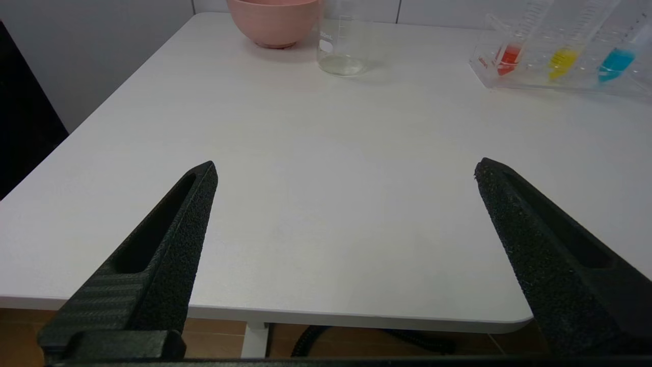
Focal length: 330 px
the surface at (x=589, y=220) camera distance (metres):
0.29
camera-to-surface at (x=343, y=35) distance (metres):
0.43
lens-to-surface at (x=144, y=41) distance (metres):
0.70
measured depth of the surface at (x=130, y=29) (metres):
0.69
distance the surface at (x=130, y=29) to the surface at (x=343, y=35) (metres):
0.52
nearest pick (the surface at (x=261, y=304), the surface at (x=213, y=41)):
surface at (x=261, y=304)
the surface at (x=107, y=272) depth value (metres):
0.07
